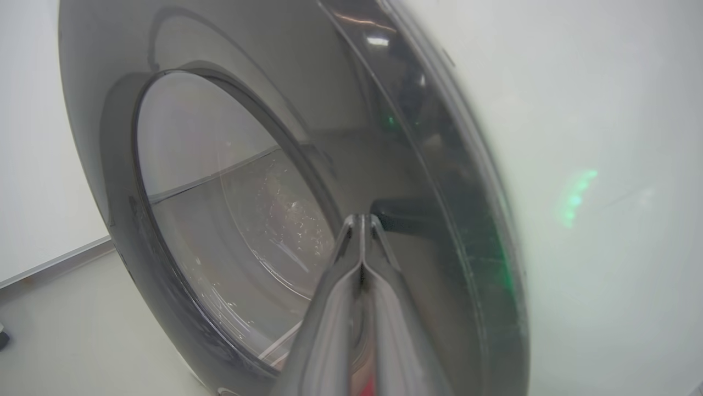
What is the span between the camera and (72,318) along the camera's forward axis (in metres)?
0.671

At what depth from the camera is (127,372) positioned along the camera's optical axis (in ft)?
1.844

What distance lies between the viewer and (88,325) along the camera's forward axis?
656mm

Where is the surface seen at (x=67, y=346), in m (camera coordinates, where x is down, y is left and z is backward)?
(0.353, 0.661, -0.601)

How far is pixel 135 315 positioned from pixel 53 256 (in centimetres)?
40.4

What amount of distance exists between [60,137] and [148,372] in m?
0.693

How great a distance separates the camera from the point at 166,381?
0.554 m

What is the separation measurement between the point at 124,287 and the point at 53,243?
0.937 ft

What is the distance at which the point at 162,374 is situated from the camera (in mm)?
568

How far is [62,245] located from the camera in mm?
826

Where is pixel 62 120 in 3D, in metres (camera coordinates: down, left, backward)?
(-0.213, 0.805, -0.730)

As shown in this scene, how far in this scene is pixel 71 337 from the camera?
623 mm

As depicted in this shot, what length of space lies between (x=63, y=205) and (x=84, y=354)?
18.72 inches

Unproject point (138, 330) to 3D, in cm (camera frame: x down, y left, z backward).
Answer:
(33.4, 52.3, -65.7)

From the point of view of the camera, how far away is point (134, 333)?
25.53 inches

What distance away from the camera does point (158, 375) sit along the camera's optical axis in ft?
1.848

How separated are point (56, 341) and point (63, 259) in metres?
0.377
